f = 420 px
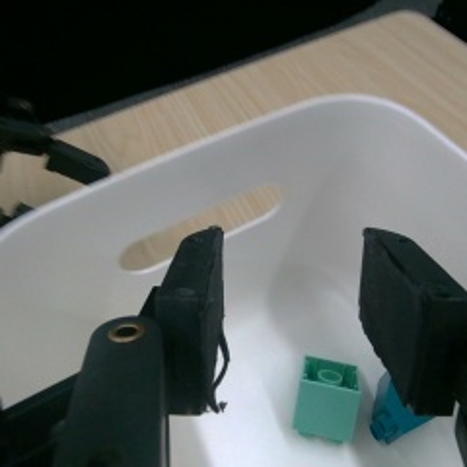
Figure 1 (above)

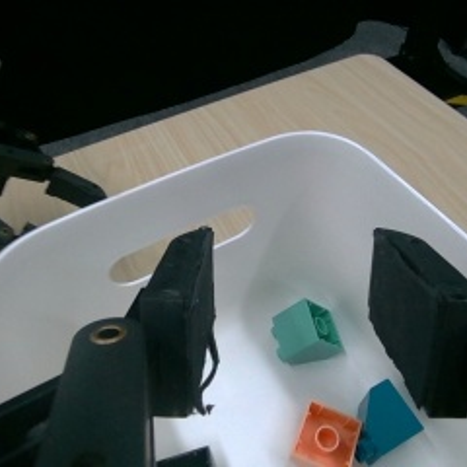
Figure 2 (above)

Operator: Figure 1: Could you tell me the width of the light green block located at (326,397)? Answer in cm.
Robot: 3 cm.
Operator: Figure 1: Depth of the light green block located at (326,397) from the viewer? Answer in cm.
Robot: 22 cm.
